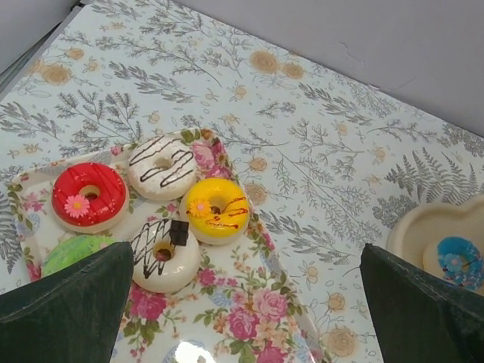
<question>Does a 28 mm opening suffice to grasp the white donut near (162, 170) across its width?</question>
<answer>nope</answer>
<question>For this image, determine the depth of the lime-green donut near (75, 248). (Unit: millimetres)</question>
<answer>328 mm</answer>
<question>Distance of the white donut near (162, 170) from the lens? (Unit: millimetres)</question>
<answer>380 mm</answer>
